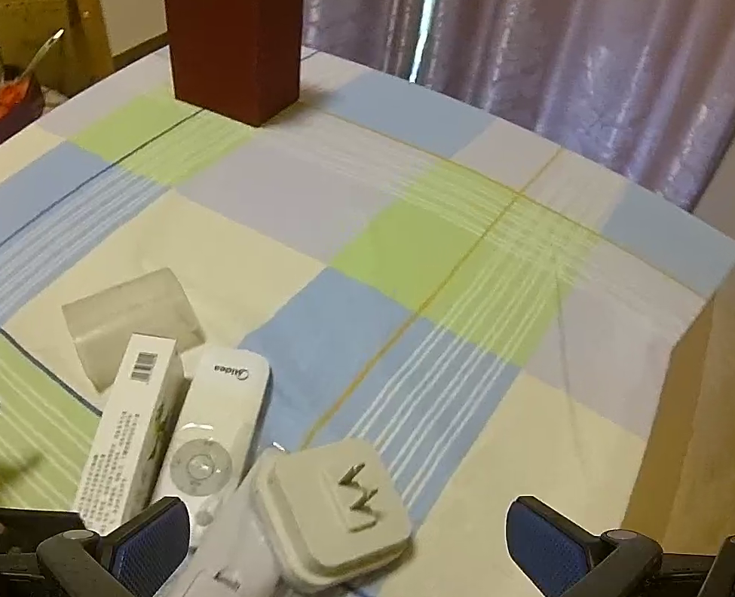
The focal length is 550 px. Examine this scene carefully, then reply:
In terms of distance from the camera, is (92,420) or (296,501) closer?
(296,501)

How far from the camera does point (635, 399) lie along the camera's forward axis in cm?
33.8

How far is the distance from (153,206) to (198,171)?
54 millimetres

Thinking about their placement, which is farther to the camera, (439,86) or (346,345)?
(439,86)

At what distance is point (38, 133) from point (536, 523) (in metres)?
0.541

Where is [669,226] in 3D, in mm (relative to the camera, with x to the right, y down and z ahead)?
(282, -74, 473)

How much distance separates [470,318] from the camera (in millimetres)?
366

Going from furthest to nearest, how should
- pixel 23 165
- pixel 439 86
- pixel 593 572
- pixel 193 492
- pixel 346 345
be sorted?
pixel 439 86 → pixel 23 165 → pixel 346 345 → pixel 193 492 → pixel 593 572

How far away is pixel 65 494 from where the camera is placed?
25.3 centimetres

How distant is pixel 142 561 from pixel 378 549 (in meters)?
0.155

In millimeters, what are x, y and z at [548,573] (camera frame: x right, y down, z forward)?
(40, 58, 106)

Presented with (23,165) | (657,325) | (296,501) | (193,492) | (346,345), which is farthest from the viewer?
(23,165)

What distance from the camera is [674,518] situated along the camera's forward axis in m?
0.205

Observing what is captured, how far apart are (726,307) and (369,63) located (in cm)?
141.6

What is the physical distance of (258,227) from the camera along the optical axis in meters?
0.400

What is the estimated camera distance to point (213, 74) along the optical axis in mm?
466

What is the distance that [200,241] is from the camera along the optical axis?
0.385 m

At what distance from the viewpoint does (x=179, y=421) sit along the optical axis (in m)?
0.278

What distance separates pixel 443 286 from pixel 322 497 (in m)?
0.191

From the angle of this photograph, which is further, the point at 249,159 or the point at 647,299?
the point at 249,159

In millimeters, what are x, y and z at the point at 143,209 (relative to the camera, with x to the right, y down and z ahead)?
(-169, -71, 403)

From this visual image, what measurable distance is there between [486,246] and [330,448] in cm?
22.2

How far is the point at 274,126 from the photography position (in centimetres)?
49.2
